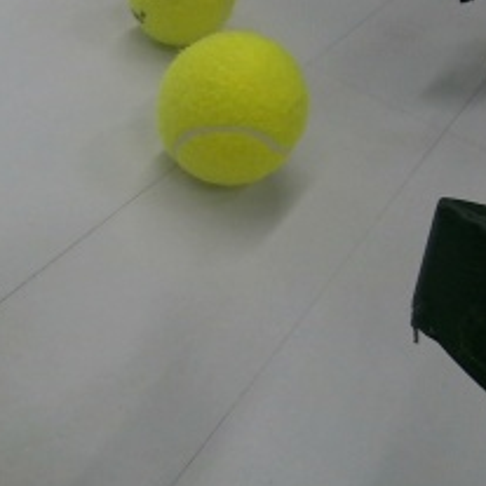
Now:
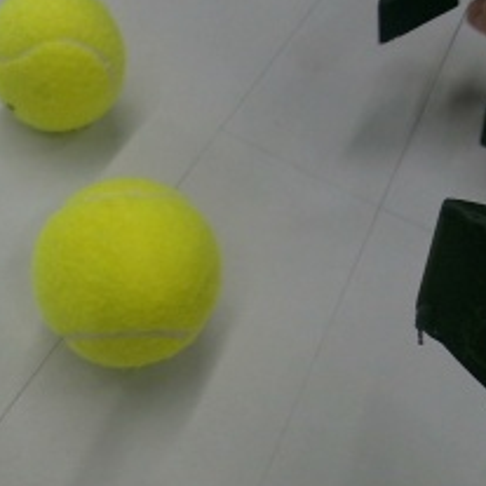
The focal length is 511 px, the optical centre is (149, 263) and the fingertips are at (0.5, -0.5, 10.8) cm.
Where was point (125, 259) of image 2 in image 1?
[238, 65]
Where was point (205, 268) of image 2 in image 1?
[299, 91]
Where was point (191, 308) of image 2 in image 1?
[284, 118]
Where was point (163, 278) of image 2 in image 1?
[267, 84]
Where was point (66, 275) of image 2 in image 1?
[191, 81]
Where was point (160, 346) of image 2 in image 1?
[254, 150]
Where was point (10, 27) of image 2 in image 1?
out of view
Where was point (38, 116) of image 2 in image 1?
[165, 22]
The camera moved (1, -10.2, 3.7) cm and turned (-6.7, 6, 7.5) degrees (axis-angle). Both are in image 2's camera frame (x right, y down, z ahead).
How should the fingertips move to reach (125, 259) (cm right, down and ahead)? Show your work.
Same point in image 1: (238, 65)
Lens distortion: small
Without the rotation = (238, 65) rotated by (6.7, -6, -7.5) degrees = (155, -12)
Parallax in y = -12 − 259 = -271 px
Pixels from centre = -12 − 263 = -275 px
Depth = (focal length × move down − pixels from centre × move ahead) / parallax = (511 × (-10.2) − (-275) × 3.7) / (-271) = (-5212.2 − (-1017.5)) / (-271) = -4194.7 / (-271) = 15.5 cm
Right of the camera = (x − centre x) × depth / focal length = (125 − 149) × 15.5 / 511 = -0.7 cm
Down from the camera = (y − centre y) × depth / focal length = (259 − 263) × 15.5 / 511 = -0.1 cm
From the fingertips = (right, down, depth) − fingertips = (-0.7, -0.1, 15.5) − (0.5, -0.5, 10.8) = (-1.2, 0.4, 4.7) cm
Between the fingers? no
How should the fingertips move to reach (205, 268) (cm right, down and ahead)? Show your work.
Same point in image 1: (299, 91)
Lens distortion: small
Without the rotation = (299, 91) rotated by (6.7, -6, -7.5) degrees = (220, 11)
Parallax in y = 11 − 268 = -257 px
Pixels from centre = 11 − 263 = -252 px
Depth = (focal length × move down − pixels from centre × move ahead) / parallax = (511 × (-10.2) − (-252) × 3.7) / (-257) = (-5212.2 − (-932.4)) / (-257) = -4279.8 / (-257) = 16.7 cm
Right of the camera = (x − centre x) × depth / focal length = (205 − 149) × 16.7 / 511 = 1.8 cm
Down from the camera = (y − centre y) × depth / focal length = (268 − 263) × 16.7 / 511 = 0.2 cm
From the fingertips = (right, down, depth) − fingertips = (1.8, 0.2, 16.7) − (0.5, -0.5, 10.8) = (1.3, 0.7, 5.9) cm
Between the fingers? no
